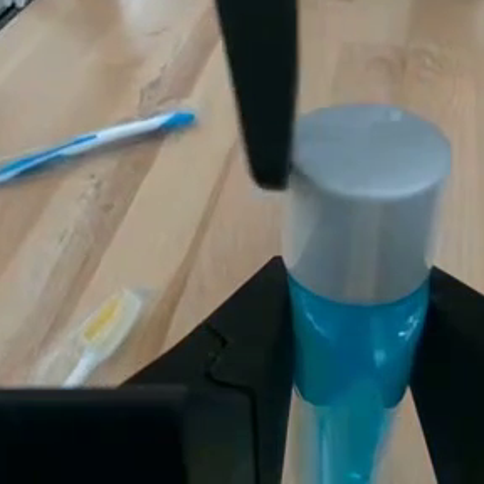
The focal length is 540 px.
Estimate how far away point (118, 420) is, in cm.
3.4
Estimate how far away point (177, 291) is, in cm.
25.9
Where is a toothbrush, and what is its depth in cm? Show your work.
Location: (108, 325)
Endpoints: (84, 324), (113, 352)
Apparent span = √((113 - 84)² + (352 - 324)²) = 40 px
Physical span ≈ 1.7 cm
Distance = focal length · physical span / apparent span = 540 · 1.7 / 40 = 22.9 cm
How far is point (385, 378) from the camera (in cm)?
8.6
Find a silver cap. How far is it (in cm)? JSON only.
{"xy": [368, 175], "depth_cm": 7.0}
